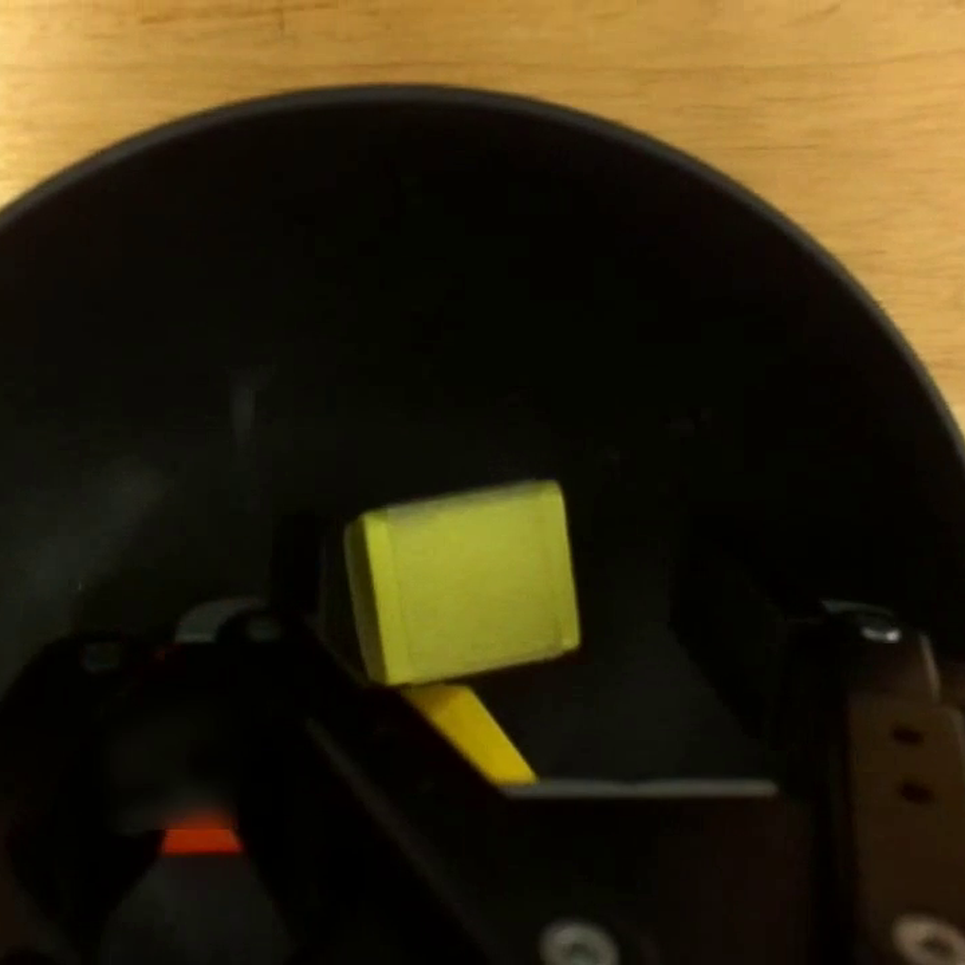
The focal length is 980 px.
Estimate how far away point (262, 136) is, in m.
0.124
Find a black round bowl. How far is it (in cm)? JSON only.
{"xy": [390, 268], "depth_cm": 16.4}
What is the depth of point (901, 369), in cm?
13.3
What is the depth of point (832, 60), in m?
0.193
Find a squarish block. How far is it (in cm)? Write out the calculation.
Position in the image: (469, 585)
Edge pixels: (447, 495), (477, 675)
Span in pixels = √((477 − 447)² + (675 − 495)²) = 182 px
Real span ≈ 3.1 cm
Distance = focal length × real span ÷ span in pixels = 980 × 3.1 ÷ 182 = 16.7 cm
